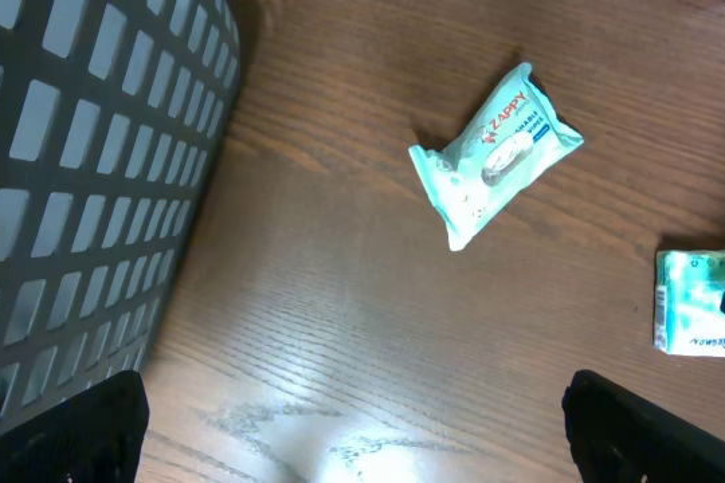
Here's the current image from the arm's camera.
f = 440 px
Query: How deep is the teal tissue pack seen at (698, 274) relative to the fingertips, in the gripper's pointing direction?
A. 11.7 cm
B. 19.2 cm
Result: B. 19.2 cm
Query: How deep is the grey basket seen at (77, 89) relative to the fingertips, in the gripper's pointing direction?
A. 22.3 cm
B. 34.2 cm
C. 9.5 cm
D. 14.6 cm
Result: C. 9.5 cm
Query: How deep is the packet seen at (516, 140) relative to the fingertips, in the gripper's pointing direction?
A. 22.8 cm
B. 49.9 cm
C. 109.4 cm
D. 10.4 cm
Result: A. 22.8 cm
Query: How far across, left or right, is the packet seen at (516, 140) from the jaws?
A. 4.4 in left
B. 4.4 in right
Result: B. 4.4 in right
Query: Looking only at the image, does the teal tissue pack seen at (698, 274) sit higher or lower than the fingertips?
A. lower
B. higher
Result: B. higher
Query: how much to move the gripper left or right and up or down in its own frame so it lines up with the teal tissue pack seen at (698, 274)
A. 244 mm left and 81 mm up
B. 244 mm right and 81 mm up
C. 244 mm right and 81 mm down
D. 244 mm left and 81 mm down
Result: C. 244 mm right and 81 mm down
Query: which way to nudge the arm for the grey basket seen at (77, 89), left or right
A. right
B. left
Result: B. left
